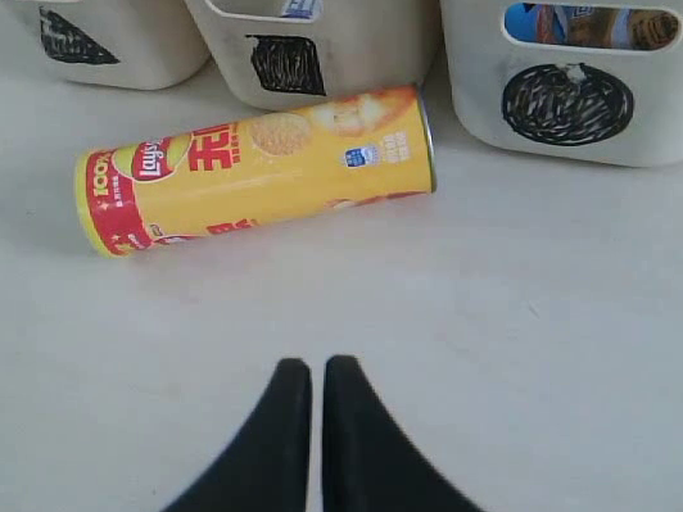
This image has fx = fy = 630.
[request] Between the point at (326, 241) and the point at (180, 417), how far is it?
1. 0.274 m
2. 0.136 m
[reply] 2. 0.136 m
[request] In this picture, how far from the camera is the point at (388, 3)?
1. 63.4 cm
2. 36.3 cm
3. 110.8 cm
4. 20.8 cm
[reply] 2. 36.3 cm
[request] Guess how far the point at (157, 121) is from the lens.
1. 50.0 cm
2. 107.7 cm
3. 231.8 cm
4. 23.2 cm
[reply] 1. 50.0 cm
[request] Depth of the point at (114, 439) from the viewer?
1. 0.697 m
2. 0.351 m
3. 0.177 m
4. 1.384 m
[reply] 2. 0.351 m
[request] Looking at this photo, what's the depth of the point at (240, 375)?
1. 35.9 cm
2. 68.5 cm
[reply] 1. 35.9 cm
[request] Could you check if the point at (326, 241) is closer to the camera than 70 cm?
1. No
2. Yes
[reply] 2. Yes
